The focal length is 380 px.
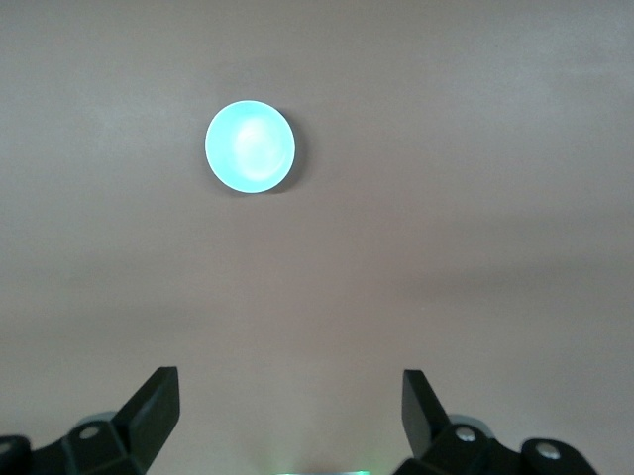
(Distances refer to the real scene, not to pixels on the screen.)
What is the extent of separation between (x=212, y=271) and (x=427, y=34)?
18.04 inches

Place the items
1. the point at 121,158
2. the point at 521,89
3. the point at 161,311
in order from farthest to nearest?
the point at 161,311
the point at 121,158
the point at 521,89

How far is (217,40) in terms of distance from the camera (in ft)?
1.700

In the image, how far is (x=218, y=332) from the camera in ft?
2.034

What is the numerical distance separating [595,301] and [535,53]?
1.245 ft

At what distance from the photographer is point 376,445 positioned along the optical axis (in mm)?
660

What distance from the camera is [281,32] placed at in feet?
1.685

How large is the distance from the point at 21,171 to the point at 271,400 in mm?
528

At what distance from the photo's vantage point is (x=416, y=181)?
554 millimetres

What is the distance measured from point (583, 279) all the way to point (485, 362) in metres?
0.196

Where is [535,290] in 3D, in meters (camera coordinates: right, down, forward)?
(0.332, 0.079, 0.586)

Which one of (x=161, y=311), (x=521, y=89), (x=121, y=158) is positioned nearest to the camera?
(x=521, y=89)

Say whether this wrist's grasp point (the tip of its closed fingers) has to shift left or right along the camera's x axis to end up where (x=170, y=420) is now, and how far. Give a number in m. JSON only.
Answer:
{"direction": "left", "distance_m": 0.045}

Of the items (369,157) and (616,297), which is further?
(616,297)

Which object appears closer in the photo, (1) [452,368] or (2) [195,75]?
(2) [195,75]

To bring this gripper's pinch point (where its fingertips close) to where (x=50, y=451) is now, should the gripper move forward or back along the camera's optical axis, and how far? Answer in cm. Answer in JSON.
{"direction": "back", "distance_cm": 5.8}

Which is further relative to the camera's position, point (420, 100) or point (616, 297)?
point (616, 297)

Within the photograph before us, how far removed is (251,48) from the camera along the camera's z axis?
1.705 feet

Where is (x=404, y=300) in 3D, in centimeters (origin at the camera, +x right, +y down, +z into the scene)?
(13.2, 9.6, 59.7)

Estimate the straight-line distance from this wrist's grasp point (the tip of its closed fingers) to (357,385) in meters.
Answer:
0.510

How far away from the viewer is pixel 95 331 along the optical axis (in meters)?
0.626

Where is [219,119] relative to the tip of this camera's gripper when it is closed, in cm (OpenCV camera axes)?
(-12.2, -21.9, 34.5)

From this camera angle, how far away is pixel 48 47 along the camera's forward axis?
1.728ft

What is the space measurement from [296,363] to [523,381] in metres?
0.373

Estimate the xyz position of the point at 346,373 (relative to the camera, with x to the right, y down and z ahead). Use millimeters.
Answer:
(44, 222, 630)

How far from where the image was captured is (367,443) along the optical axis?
660mm

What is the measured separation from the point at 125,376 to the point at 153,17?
1.836ft
